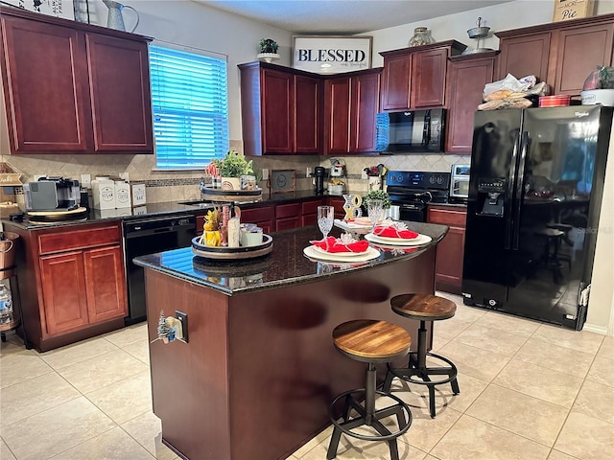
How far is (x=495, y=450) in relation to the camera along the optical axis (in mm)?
2045

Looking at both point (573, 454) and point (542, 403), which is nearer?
point (573, 454)

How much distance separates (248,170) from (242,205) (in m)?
2.33

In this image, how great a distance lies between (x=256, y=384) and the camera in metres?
1.77

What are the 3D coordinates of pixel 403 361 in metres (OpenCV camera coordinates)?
(0.65, 0.89, 2.83)

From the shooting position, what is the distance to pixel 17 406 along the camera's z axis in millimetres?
2379

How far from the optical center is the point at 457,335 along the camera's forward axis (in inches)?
133

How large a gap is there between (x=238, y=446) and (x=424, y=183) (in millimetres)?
3754

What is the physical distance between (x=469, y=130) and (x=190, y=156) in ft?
9.61

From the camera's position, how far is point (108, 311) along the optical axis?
3316mm

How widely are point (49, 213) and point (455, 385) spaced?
3.00 meters

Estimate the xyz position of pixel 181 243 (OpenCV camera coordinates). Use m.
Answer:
(-1.11, 0.12, 3.70)

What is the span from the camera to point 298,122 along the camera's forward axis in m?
5.14

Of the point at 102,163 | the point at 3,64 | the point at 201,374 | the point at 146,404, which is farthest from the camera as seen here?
the point at 102,163

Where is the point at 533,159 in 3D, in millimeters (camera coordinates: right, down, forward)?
(1895, -589, 3494)

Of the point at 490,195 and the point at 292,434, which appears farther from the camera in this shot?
the point at 490,195

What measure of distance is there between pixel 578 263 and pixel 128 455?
3.46 metres

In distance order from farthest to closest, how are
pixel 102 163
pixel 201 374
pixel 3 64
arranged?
pixel 102 163 > pixel 3 64 > pixel 201 374

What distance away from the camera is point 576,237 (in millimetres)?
3377

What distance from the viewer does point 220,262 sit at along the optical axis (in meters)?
1.91

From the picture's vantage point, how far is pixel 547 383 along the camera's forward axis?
2.67 meters

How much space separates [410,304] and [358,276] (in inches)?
13.8

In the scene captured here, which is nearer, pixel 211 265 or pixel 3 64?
pixel 211 265
